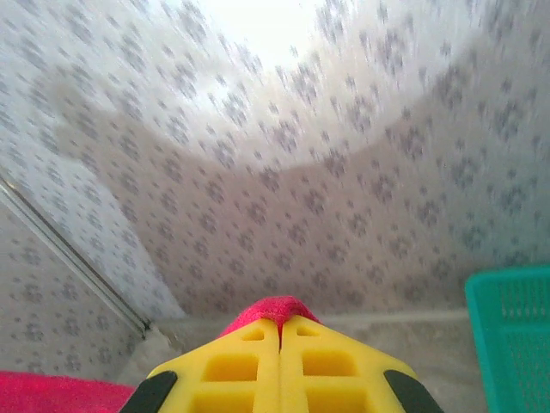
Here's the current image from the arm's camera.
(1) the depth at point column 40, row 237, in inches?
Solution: 31.7
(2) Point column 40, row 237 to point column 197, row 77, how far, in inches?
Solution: 24.1
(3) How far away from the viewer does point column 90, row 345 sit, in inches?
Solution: 34.1
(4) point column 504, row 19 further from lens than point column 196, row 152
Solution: no
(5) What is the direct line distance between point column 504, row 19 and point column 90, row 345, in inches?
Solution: 41.5
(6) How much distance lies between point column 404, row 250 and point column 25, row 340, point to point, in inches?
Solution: 32.7
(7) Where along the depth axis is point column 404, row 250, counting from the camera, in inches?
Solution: 23.5
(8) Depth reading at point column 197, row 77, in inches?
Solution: 19.4
